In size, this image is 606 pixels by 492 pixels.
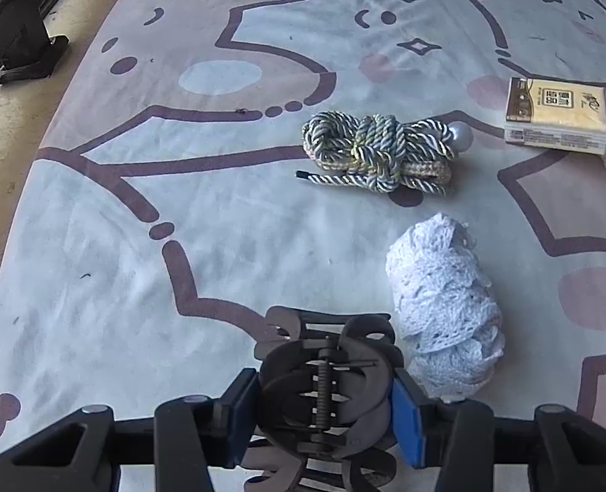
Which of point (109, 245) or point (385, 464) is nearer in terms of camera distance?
point (385, 464)

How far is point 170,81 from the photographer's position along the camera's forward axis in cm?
32.9

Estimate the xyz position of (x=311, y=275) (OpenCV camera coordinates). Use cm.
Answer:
(0.4, 1.5, 23.5)

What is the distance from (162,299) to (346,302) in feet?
0.31

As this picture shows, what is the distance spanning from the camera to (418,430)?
10.2 cm

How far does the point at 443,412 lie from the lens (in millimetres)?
103

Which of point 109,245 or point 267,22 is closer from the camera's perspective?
point 109,245

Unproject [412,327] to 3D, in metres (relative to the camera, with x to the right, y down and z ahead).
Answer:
(0.045, 0.034, 0.185)

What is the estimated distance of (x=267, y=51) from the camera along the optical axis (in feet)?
1.13

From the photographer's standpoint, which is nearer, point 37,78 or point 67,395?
point 67,395

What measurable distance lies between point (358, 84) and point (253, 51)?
9.2 cm

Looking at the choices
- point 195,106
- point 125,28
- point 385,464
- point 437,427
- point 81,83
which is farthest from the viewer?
point 125,28

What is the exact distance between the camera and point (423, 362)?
0.607ft

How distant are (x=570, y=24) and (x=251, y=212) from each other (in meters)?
0.43

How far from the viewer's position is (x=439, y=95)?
31.3 centimetres

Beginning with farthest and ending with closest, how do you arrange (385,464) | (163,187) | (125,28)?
(125,28), (163,187), (385,464)

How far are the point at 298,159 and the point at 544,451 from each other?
0.23 m

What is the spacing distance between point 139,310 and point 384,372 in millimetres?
144

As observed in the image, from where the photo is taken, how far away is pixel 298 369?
5.42 inches

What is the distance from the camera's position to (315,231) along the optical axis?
0.25 metres

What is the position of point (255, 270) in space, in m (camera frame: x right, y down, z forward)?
(-0.025, 0.013, 0.237)

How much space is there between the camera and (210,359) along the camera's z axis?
0.21 m

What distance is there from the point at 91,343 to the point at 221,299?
0.07 m
